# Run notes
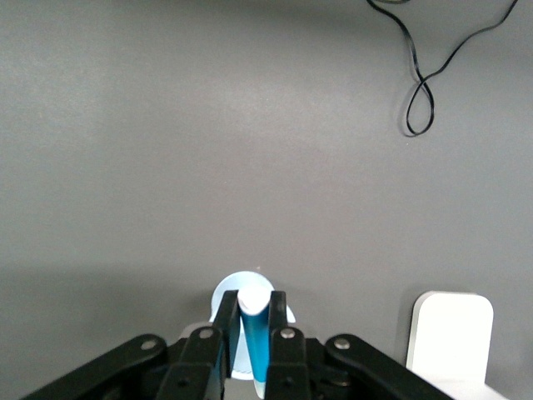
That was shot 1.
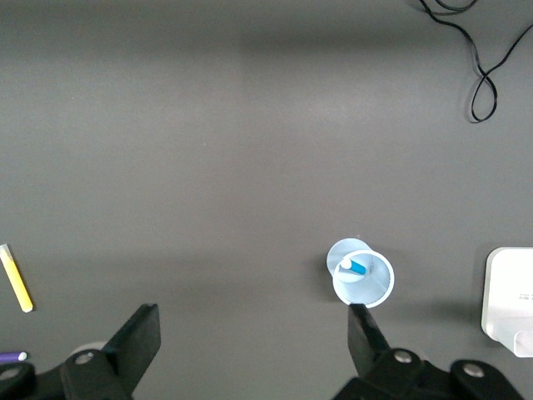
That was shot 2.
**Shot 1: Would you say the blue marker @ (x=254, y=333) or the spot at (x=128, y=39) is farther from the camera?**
the spot at (x=128, y=39)

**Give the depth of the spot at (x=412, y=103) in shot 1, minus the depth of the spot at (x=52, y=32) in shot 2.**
-10.1 centimetres

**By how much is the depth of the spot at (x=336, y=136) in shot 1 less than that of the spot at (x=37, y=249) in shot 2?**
16.8 centimetres

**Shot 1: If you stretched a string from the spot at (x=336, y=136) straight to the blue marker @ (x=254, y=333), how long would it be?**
approximately 32.0 centimetres

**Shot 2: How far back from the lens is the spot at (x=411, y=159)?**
approximately 54.6 centimetres

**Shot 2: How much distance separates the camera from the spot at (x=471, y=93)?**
approximately 52.9 centimetres

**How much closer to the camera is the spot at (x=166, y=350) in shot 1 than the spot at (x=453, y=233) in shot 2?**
44.2 centimetres

